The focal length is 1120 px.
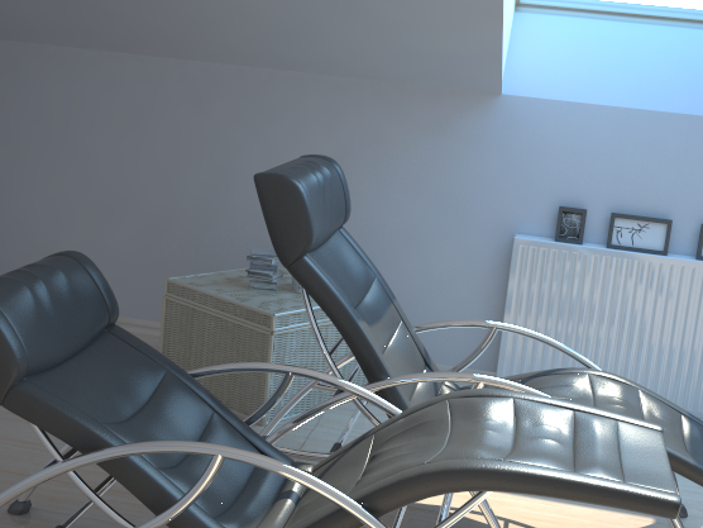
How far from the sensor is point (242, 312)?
501 centimetres

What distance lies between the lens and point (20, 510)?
386cm

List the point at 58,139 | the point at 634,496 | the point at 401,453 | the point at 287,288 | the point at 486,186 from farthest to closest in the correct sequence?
the point at 58,139, the point at 486,186, the point at 287,288, the point at 401,453, the point at 634,496

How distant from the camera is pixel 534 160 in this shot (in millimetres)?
5744

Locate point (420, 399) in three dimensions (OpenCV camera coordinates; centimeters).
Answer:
(26, 50, 417)

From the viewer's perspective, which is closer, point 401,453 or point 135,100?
point 401,453

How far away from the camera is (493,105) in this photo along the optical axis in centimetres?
573

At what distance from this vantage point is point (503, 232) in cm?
584

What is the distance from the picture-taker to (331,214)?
422 centimetres

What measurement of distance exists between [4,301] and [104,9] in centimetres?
287

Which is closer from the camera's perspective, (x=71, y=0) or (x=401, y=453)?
(x=401, y=453)

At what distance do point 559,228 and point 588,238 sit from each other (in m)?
0.17

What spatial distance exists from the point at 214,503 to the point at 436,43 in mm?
2868

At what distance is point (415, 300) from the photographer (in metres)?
6.00

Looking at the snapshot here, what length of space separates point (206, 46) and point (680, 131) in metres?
2.44

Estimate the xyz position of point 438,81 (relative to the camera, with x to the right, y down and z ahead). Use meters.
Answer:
(0.44, -0.93, 5.71)

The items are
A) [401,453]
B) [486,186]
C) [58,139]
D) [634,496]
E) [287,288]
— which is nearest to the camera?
[634,496]

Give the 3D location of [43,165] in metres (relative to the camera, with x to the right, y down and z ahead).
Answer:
(-1.72, -0.55, 6.25)

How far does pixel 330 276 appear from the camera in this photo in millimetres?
3921

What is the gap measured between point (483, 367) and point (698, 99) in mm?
1760

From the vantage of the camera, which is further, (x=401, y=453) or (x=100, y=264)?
(x=100, y=264)

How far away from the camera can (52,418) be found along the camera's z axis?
9.82ft

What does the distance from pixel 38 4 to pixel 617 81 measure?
296 cm
